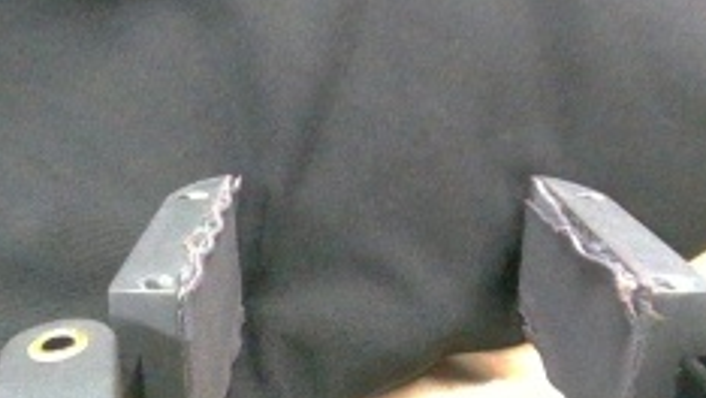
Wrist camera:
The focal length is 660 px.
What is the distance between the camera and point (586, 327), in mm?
~82 millimeters.
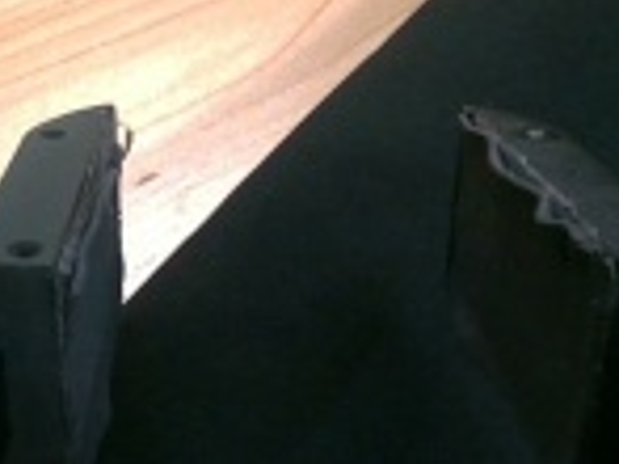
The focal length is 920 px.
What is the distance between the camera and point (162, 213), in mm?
~144 millimeters.
